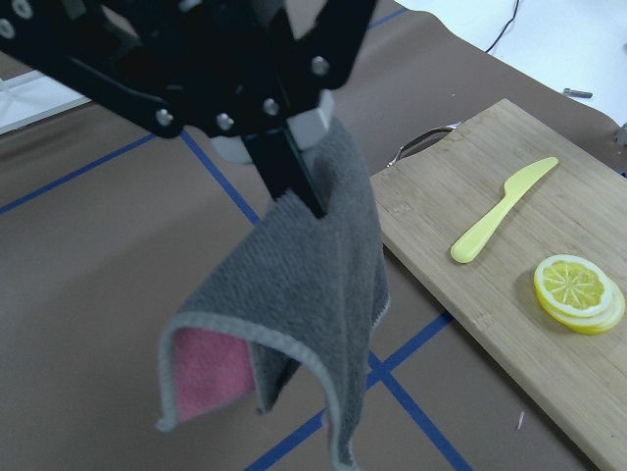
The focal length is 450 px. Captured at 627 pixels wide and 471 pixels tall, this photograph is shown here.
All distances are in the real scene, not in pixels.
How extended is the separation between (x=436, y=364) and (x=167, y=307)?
0.25 metres

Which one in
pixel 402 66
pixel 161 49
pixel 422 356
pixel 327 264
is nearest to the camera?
pixel 161 49

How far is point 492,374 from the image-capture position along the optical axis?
0.37 metres

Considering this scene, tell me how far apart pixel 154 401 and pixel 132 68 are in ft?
1.01

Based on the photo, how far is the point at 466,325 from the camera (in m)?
0.39

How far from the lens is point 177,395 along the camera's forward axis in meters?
0.16

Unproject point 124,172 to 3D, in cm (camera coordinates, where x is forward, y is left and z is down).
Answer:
(53.9, 22.6, -7.4)

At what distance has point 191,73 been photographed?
0.489 feet

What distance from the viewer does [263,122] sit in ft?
0.52

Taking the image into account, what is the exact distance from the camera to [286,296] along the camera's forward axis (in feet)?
0.49

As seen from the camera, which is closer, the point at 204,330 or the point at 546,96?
the point at 204,330

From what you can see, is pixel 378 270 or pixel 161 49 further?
pixel 378 270

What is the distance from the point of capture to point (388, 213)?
456 millimetres

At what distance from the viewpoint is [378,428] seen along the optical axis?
0.35 m

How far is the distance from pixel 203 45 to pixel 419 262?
0.32m

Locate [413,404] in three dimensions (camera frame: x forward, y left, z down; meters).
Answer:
(0.362, -0.079, 0.136)

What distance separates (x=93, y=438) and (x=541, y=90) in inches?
24.08

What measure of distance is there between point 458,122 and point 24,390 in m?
0.53

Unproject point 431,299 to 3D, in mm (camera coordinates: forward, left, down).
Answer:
(415, -107, 60)

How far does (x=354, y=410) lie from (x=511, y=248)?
0.988 ft

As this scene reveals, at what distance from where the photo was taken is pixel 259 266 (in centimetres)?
15.1

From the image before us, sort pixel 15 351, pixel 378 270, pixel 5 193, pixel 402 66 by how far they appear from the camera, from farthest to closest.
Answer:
pixel 402 66, pixel 5 193, pixel 15 351, pixel 378 270

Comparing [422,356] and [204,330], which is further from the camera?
[422,356]
